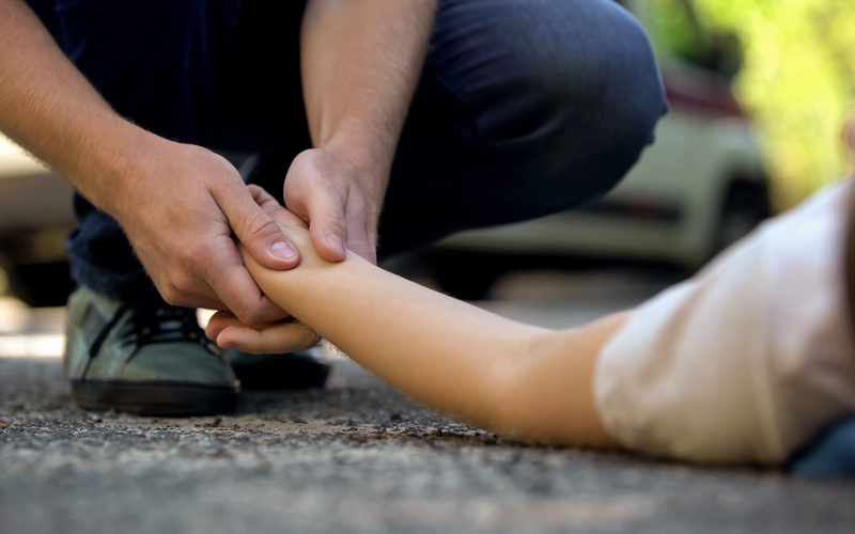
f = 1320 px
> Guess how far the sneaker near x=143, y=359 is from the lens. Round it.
97 centimetres.
